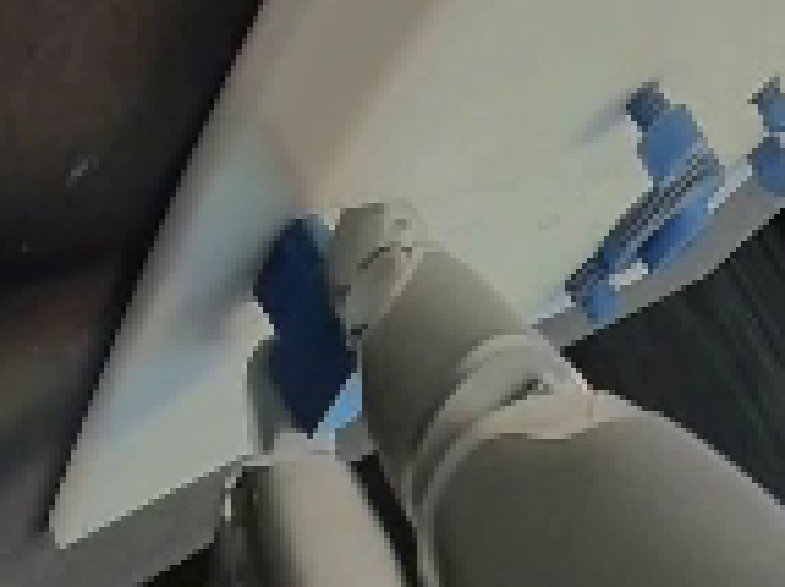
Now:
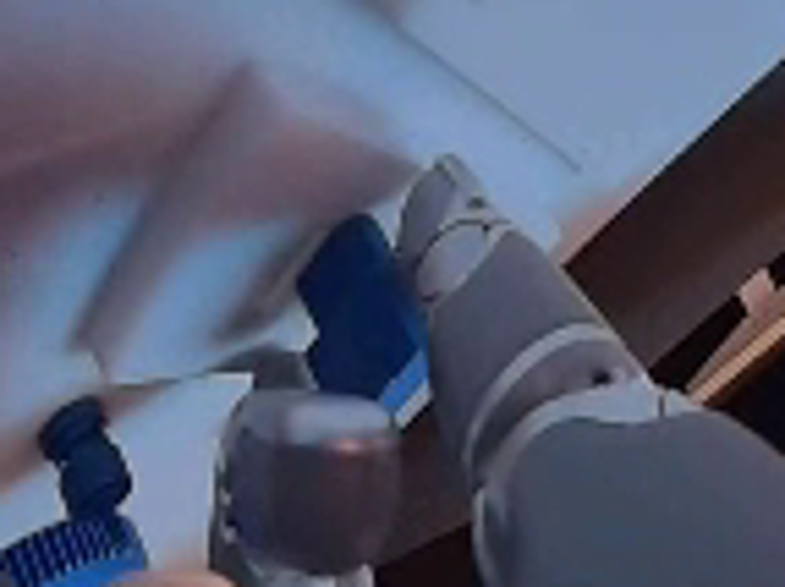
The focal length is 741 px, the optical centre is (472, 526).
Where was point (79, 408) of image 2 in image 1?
[772, 82]
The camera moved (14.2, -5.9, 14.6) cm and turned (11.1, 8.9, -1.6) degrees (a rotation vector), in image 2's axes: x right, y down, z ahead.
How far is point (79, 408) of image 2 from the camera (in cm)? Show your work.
In image 1: (772, 82)
Lens distortion: too large to triangulate
Depth ~ 12.3 cm
